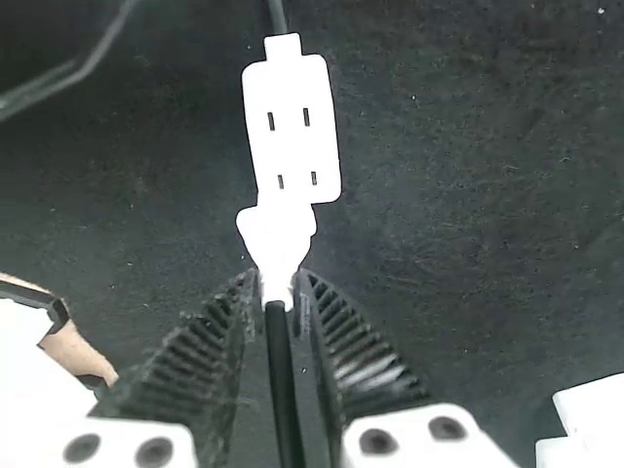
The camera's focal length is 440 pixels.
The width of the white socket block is 0.028 m.
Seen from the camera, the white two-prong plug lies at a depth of 0.138 m.
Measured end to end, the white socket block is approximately 0.056 m.
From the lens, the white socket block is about 0.142 m away.
